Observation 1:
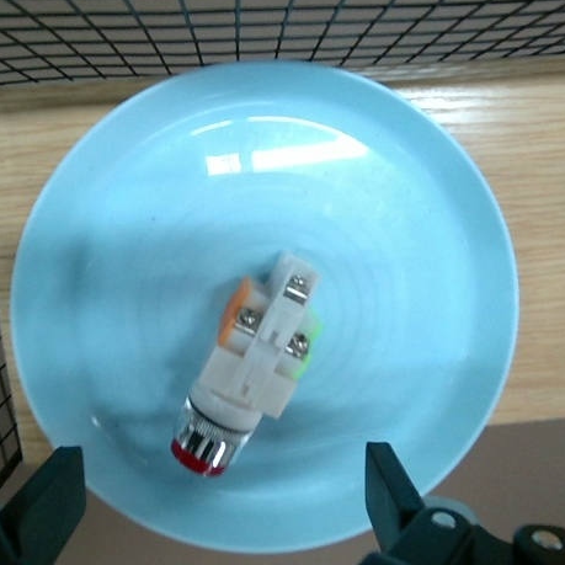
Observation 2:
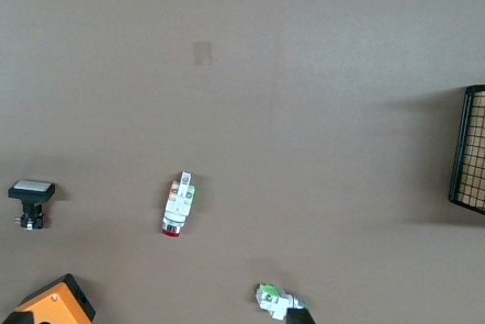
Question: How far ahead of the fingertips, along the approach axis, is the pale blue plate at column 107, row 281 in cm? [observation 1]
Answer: 2.3

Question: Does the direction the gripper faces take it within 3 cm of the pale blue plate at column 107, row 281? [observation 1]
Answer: nope

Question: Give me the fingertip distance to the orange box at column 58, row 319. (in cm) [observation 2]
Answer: 41.1

